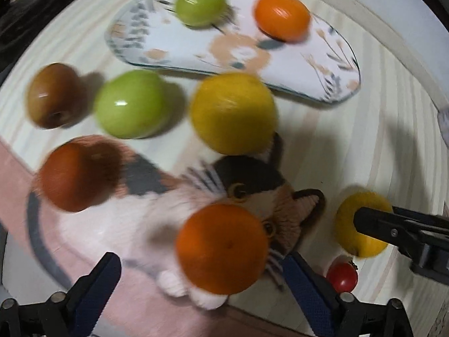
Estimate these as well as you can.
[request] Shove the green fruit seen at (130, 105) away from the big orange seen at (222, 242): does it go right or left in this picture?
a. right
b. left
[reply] b.
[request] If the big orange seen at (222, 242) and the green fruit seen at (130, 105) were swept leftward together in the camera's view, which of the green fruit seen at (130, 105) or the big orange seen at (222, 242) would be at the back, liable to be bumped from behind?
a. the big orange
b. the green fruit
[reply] a.
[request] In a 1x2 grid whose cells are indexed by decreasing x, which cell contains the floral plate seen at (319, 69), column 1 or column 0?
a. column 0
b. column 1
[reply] a.
